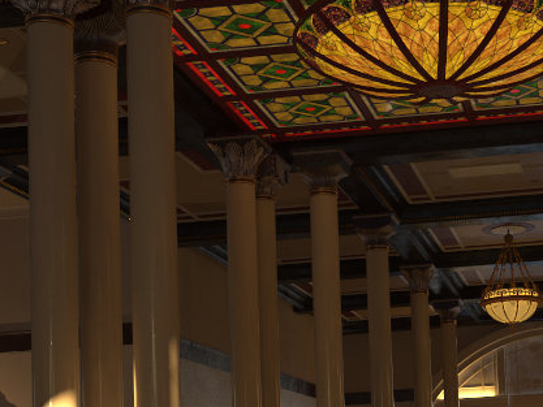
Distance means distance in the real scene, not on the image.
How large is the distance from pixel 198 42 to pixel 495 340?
62.7ft

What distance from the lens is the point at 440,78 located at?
462 inches

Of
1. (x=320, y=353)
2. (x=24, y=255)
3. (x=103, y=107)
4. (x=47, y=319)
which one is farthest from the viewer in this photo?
(x=24, y=255)

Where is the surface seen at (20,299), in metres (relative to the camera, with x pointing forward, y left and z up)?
(18.91, 3.84, -1.57)

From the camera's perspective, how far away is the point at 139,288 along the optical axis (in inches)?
363

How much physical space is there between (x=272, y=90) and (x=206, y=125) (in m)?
0.98

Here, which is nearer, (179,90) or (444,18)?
(444,18)

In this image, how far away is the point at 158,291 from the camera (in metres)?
9.18

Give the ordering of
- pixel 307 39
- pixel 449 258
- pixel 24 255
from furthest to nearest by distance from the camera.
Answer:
pixel 449 258
pixel 24 255
pixel 307 39

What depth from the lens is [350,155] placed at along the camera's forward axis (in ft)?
50.6

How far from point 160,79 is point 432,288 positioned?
15687 millimetres

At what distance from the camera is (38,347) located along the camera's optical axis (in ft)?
30.6

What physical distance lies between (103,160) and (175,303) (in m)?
1.83

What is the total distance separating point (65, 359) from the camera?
9.31m

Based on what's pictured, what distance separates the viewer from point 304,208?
19101 mm

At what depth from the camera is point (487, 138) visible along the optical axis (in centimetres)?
1491

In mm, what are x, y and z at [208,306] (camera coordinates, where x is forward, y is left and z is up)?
(21606, 1125, -1905)

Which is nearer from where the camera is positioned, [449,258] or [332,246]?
[332,246]

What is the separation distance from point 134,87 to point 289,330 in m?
17.5

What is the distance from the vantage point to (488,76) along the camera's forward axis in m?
11.9

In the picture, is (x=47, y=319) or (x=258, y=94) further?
(x=258, y=94)

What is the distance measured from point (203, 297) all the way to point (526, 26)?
37.2 ft

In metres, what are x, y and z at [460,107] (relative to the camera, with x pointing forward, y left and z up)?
(14.33, -2.31, 1.21)
